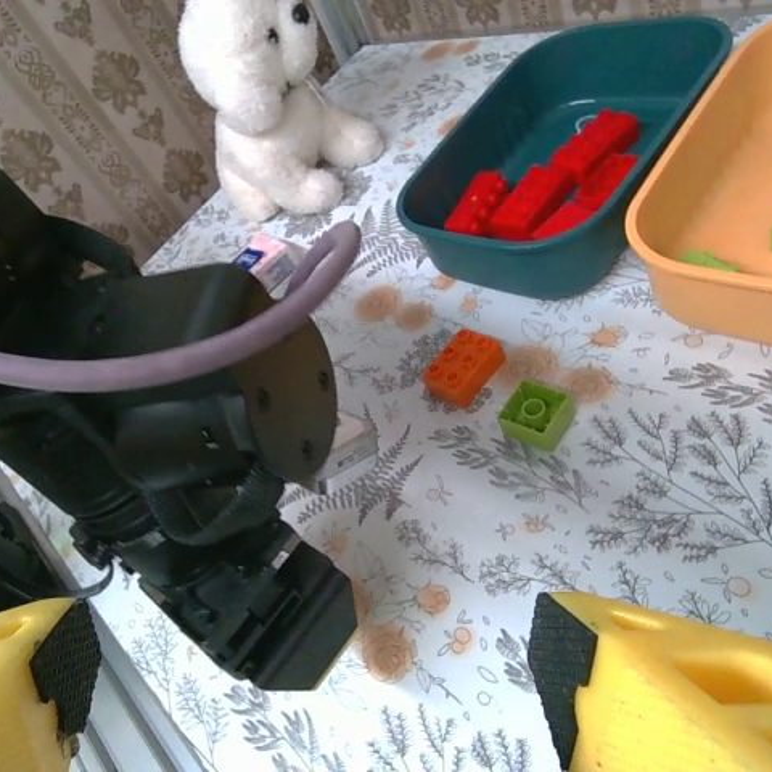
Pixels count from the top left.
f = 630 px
Relative to the hand, does the green lego at pixel (537, 412) fall on the left or right?
=> right
The orange lego at pixel (465, 365), left of the hand or right of it?
=> right
Moving forward 400 millimetres along where it's aimed, does the hand stay short of the green lego at pixel (537, 412)?
=> no
If we only count the gripper's forward direction, how far is the orange lego at pixel (465, 365) from the fingertips in millimetres? Write numbers in words.
=> three hundred six millimetres
